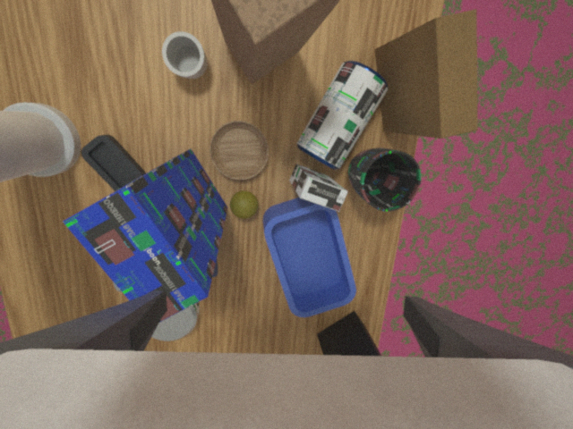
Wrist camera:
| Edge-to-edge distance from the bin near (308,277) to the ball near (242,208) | 1.5 cm |
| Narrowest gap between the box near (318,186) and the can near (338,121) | 1.3 cm |
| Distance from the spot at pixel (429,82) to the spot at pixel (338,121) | 10.4 cm |
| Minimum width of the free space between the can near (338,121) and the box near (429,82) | 0.5 cm |
